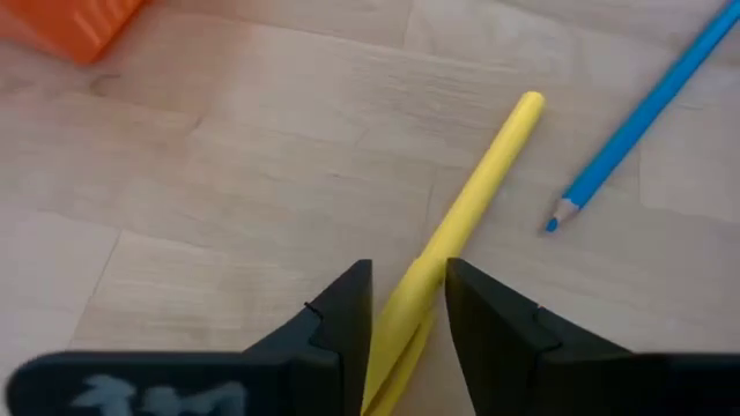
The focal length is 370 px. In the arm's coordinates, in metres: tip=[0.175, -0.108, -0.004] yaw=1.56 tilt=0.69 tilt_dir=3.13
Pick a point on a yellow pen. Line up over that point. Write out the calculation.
Yellow pen: pixel (486, 173)
Where the gripper would land: (405, 275)
Error right in the picture ≈ 0.028 m
Error up in the picture ≈ 0.034 m
Picture right, in the arm's axes = (cos(yaw), sin(yaw)) = (cos(1.56), sin(1.56)) = (0.011, 1.000)
Picture up, in the arm's axes = (-sin(yaw), cos(yaw)) = (-1.000, 0.011)
Move = error right × picture right + error up × picture up = 0.028 × (0.011, 1.000) + 0.034 × (-1.000, 0.011) = (-0.034, 0.028) m
Goal = tip + move = (0.175, -0.108) + (-0.034, 0.028) = (0.141, -0.080) m
Length of the move = √((-0.034)² + 0.028²) = 0.044 m
Lined up already (within 0.02 m)? 0.044 ≥ 0.02, so no
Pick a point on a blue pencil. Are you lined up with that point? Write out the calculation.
Blue pencil: pixel (631, 127)
Where the gripper would land: (405, 275)
Error right in the picture ≈ 0.083 m
Error up in the picture ≈ 0.053 m
Picture right, in the arm's axes = (cos(yaw), sin(yaw)) = (cos(1.56), sin(1.56)) = (0.011, 1.000)
Picture up, in the arm's axes = (-sin(yaw), cos(yaw)) = (-1.000, 0.011)
Move = error right × picture right + error up × picture up = 0.083 × (0.011, 1.000) + 0.053 × (-1.000, 0.011) = (-0.052, 0.084) m
Goal = tip + move = (0.175, -0.108) + (-0.052, 0.084) = (0.123, -0.024) m
Length of the move = √((-0.052)² + 0.084²) = 0.099 m
Lined up (within 0.02 m)? 0.099 ≥ 0.02, so no
